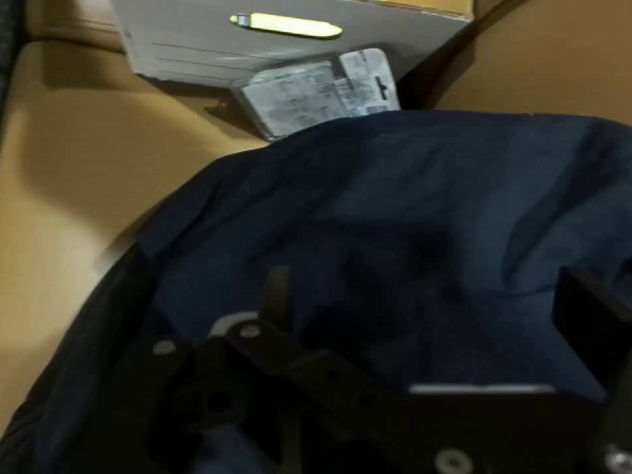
<question>Depth to pixel column 224, row 384, please. A rough figure will do.</question>
<answer>Roughly 4 in from the viewpoint.</answer>
<question>What's the depth to the printed retail pack at column 318, row 93? A rough figure will do.</question>
<answer>Estimated at 21 in.</answer>
<question>What distance is pixel column 185, row 120 from the camera at? A rough figure will do.</question>
<answer>Roughly 24 in.</answer>
